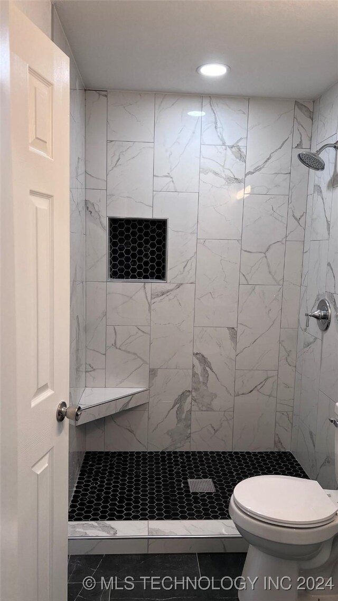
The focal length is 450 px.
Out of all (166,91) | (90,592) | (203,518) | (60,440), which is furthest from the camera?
(166,91)

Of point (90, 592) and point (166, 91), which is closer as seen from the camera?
point (90, 592)

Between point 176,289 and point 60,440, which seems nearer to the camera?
point 60,440

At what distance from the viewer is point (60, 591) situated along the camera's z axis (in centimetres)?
157

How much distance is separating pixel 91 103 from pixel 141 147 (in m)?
0.42

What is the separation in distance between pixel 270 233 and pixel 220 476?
1.63m

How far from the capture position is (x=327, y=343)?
103 inches

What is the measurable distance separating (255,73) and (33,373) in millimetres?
2130

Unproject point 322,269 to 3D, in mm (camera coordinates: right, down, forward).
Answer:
(928, -187, 2740)

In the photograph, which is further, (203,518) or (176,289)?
(176,289)

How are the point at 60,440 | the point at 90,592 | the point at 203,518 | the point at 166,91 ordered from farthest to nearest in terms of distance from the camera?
the point at 166,91, the point at 203,518, the point at 90,592, the point at 60,440

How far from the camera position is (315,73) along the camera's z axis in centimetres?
251

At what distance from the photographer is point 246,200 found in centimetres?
306

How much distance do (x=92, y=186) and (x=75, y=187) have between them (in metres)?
0.44

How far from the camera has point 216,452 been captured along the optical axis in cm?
320

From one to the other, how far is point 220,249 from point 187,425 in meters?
1.26

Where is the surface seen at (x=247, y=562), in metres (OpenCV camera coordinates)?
(0.34, 1.14, 1.97)

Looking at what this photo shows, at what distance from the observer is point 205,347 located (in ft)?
10.3

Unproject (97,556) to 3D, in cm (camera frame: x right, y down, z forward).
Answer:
(-35, 125, 221)

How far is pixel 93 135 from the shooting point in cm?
294

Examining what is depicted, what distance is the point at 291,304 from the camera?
10.3 ft

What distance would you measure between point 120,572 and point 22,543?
112 centimetres

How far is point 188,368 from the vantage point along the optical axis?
124 inches
